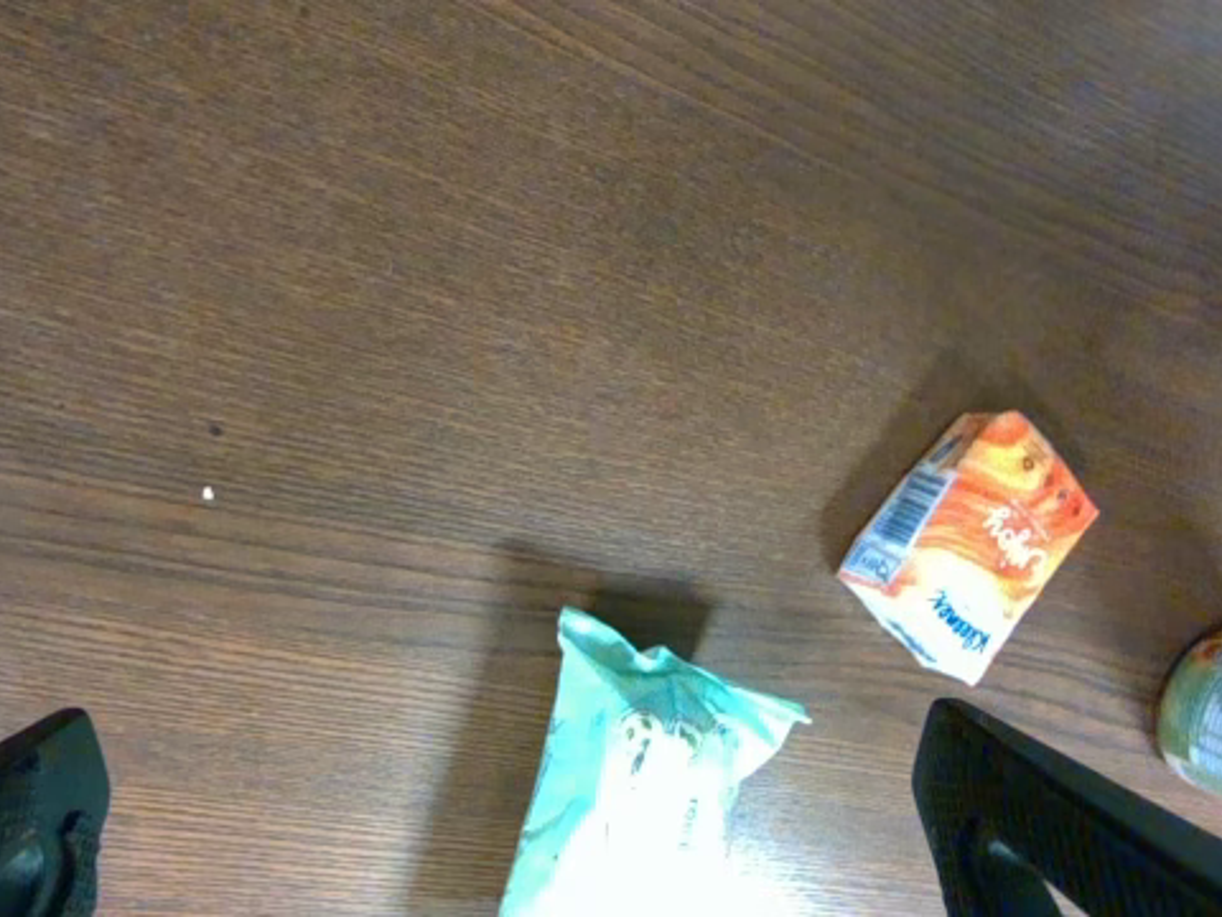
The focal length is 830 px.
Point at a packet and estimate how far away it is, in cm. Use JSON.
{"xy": [958, 551], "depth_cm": 25.6}
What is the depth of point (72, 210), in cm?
19.5
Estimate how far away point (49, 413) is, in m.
0.200
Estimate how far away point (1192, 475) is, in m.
0.320
